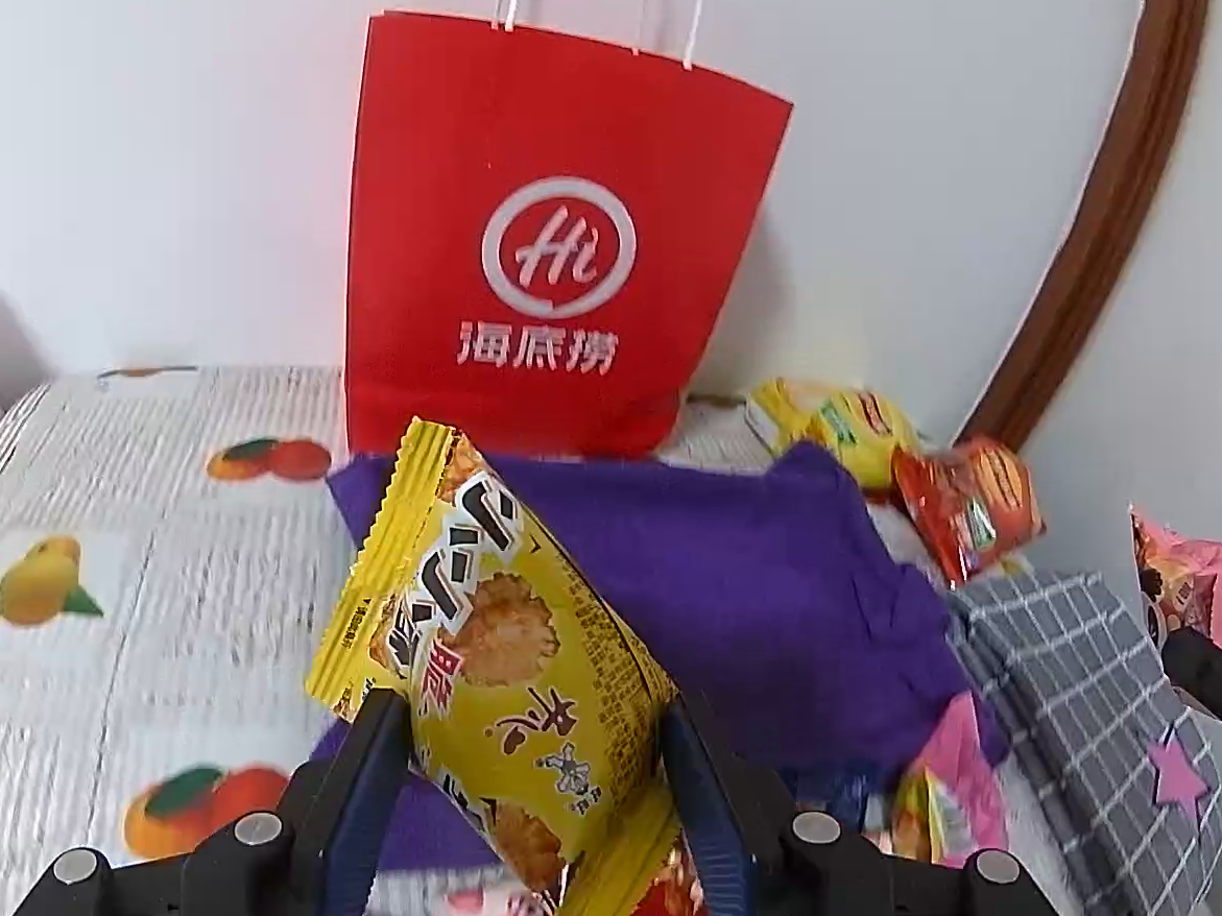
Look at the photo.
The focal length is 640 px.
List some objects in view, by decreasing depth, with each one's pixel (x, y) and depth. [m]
1. red snack bag: [972, 503]; 0.429 m
2. purple cloth: [775, 598]; 0.375 m
3. red paper bag: [549, 232]; 0.310 m
4. purple cloth: [426, 829]; 0.220 m

